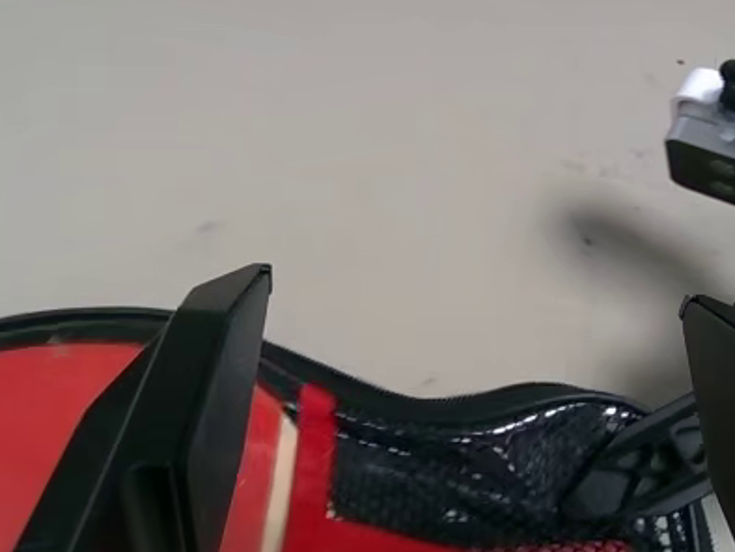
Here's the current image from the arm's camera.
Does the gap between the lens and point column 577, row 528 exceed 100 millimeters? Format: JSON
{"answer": true}

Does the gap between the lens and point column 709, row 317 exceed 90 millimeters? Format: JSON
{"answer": true}

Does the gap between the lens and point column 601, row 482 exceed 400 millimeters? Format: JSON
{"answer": false}

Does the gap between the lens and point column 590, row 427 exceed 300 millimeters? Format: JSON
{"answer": false}

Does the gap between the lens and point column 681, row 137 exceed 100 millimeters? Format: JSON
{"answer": true}

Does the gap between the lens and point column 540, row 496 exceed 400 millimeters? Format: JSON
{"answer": false}

